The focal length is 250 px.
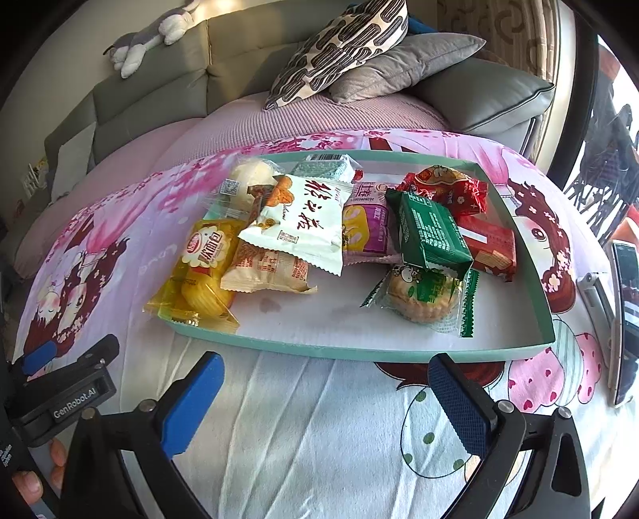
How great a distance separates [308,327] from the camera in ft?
0.557

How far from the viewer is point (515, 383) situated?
12.5cm

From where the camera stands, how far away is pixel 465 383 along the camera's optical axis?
0.251ft

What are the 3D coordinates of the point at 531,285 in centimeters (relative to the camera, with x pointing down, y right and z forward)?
(0.3, 16.6, 14.4)

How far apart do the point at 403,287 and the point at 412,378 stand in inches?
2.34

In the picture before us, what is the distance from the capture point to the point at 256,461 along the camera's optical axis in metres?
0.119

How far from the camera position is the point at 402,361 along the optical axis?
0.138 meters

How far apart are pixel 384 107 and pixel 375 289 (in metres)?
0.452

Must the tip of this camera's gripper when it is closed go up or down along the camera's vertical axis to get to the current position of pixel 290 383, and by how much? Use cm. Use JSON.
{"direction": "down", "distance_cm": 2.9}

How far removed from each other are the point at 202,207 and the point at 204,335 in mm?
192

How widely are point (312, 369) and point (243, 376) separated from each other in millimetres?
48

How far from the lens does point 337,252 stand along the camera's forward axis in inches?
6.14

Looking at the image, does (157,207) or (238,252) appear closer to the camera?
(238,252)

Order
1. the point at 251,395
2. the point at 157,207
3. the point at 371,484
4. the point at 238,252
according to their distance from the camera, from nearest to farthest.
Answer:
the point at 371,484, the point at 251,395, the point at 238,252, the point at 157,207

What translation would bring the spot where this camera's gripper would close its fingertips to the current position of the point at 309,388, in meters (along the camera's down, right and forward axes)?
(0.031, -0.010, 0.016)

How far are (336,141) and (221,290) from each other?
292 mm

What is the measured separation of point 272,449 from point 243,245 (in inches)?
5.44

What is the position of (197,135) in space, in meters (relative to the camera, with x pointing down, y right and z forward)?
(-0.364, -0.312, 0.470)

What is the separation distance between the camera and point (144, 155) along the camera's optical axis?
0.551 meters

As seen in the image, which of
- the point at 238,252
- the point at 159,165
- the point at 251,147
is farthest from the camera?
the point at 159,165

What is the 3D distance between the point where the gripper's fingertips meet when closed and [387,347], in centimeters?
4.9

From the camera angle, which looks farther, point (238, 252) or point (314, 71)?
point (314, 71)

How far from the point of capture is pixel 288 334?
169 millimetres

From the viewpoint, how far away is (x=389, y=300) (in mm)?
163

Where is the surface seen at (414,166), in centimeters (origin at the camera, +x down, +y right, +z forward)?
(-13.8, 10.8, 25.6)

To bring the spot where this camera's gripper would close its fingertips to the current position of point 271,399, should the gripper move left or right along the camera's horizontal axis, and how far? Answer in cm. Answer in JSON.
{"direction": "left", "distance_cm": 3.5}

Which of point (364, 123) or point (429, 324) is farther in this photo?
point (364, 123)
